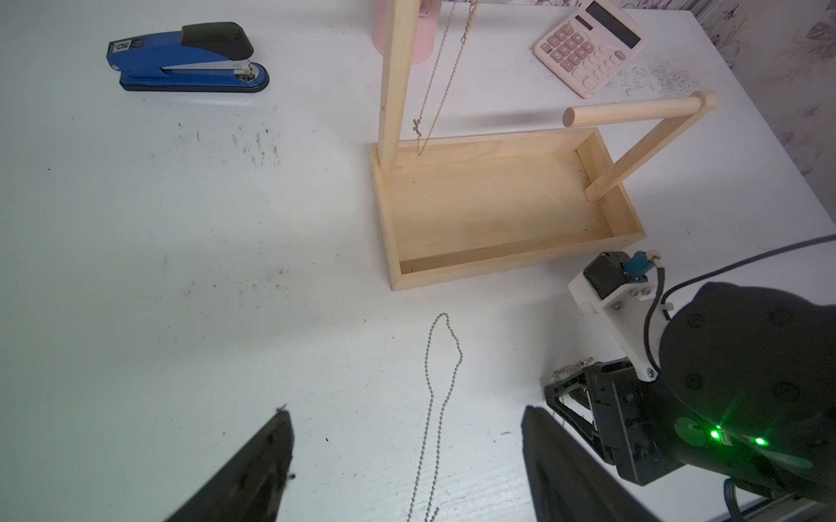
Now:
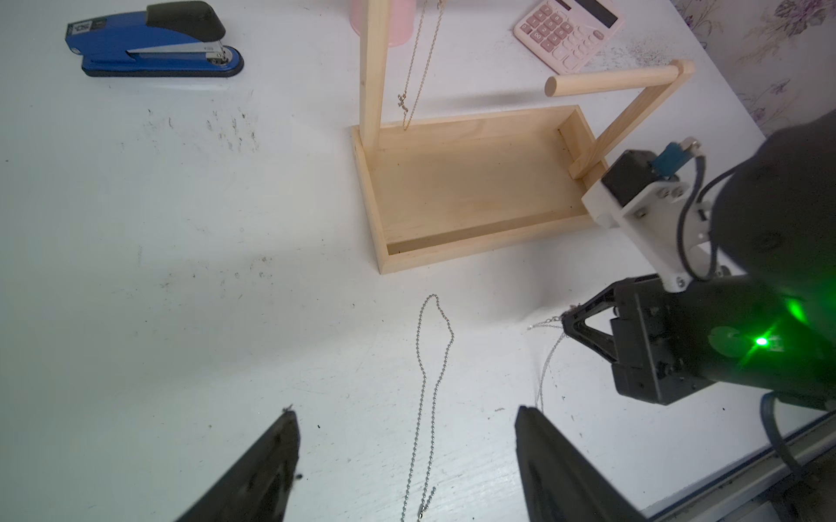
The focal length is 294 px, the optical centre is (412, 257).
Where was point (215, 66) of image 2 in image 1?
[242, 82]
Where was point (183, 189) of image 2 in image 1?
[208, 201]
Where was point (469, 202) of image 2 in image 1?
[483, 222]
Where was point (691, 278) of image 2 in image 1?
moved
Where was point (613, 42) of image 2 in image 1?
[635, 62]
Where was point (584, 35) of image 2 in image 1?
[606, 55]
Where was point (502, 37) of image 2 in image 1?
[522, 55]
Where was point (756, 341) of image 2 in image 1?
moved
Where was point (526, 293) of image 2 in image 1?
[537, 317]
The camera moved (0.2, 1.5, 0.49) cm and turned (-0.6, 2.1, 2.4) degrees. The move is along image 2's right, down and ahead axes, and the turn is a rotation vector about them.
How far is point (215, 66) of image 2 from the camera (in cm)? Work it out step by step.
Match in image 1: (242, 82)
Lens distortion: small, but non-square pixels can throw off triangulation
Depth by eye: about 33.9 cm
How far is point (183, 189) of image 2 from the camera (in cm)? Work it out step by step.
Match in image 1: (208, 201)
Lens distortion: small
With the camera's turn undone = (208, 201) rotated by (0.6, -2.1, -2.4) degrees = (189, 205)
Shift in y = 205 - 189 = 16 px
Pixels from centre = 205 - 257 = -52 px
Depth = (focal length * move down - pixels from centre * move ahead) / shift = (294 * 1.5 - (-52) * 0.49) / 16 = (441 - (-25.48)) / 16 = 466.48 / 16 = 29.2 cm
